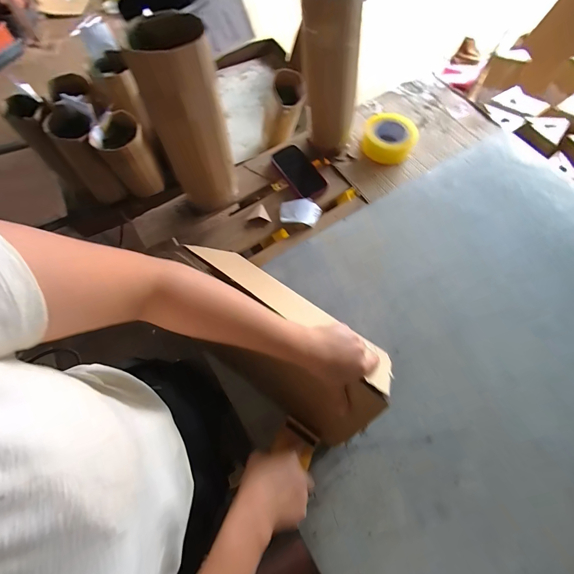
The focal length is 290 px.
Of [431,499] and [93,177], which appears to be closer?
[431,499]

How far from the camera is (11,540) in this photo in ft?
0.41

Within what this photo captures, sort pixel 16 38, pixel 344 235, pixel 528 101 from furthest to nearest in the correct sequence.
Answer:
pixel 16 38 > pixel 528 101 > pixel 344 235

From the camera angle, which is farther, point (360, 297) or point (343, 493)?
point (360, 297)

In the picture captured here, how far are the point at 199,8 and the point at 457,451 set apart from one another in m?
0.81

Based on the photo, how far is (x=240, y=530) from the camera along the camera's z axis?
295mm

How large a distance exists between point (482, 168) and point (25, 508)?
0.90m

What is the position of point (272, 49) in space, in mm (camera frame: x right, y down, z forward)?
(-64, -1083, 1322)

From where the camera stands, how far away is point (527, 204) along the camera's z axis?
0.67 m

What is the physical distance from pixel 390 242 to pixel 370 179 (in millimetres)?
183

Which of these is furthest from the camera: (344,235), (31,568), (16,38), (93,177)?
(16,38)

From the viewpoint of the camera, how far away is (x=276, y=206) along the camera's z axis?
689 millimetres

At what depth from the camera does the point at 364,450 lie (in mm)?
494

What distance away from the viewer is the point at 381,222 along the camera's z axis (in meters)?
0.66

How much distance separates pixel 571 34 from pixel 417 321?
1784mm

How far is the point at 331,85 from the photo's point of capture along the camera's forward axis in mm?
575

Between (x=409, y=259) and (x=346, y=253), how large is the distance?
0.449 feet

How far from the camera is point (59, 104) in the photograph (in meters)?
0.77

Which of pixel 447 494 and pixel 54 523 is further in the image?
pixel 447 494

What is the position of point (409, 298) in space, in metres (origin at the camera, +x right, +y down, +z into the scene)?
(0.253, 0.023, 0.597)

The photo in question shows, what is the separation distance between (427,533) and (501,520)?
113 mm

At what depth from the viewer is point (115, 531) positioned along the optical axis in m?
0.15

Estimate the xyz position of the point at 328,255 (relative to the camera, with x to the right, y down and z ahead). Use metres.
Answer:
(0.089, -0.069, 0.623)
